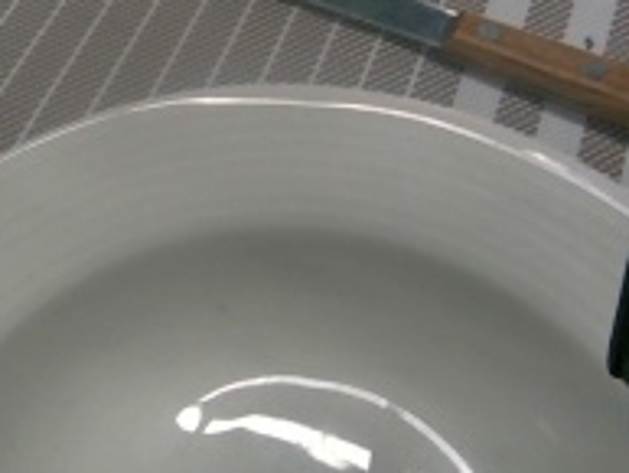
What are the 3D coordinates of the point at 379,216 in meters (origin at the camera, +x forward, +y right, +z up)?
(0.148, 0.013, 0.004)

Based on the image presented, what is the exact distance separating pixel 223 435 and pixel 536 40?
0.129 meters

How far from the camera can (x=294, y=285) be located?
152mm

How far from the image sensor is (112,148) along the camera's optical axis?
14.2cm

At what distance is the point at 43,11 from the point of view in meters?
0.194

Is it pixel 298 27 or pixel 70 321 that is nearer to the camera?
pixel 70 321

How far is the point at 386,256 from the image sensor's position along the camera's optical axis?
15.0 centimetres

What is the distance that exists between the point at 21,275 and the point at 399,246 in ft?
0.249

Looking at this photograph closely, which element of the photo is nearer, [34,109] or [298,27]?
[34,109]

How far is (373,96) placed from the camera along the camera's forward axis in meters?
0.151

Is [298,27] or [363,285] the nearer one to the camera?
[363,285]

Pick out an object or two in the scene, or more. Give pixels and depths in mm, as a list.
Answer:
- knife [490,40]: 193 mm
- plate [278,344]: 153 mm

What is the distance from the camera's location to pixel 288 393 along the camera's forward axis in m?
0.152

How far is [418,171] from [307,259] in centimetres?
2.9

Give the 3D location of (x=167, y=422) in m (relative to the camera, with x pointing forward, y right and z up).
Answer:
(0.146, -0.031, -0.038)

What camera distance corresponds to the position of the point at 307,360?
6.06 inches

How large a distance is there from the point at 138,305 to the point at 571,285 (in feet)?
0.279

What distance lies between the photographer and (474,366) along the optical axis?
0.503 ft
